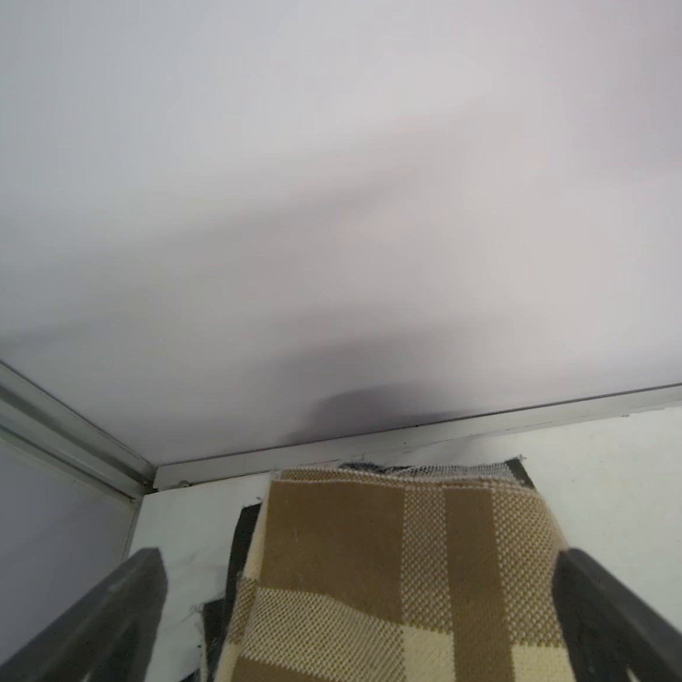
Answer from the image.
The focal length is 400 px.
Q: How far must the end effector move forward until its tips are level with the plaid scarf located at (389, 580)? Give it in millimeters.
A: 64 mm
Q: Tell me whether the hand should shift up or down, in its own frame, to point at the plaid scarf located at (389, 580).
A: down
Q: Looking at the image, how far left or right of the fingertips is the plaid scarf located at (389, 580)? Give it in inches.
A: right: 0.4 in
